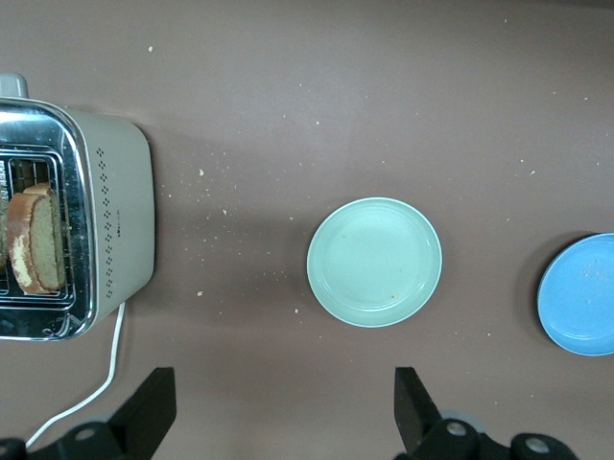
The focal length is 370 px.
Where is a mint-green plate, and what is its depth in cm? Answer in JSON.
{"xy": [374, 256], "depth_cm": 56.4}
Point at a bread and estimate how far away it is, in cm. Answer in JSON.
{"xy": [33, 225], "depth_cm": 33.5}
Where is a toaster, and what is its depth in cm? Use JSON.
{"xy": [92, 158], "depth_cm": 37.5}
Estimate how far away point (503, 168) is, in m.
0.544
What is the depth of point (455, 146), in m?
0.537
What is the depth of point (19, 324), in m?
0.389
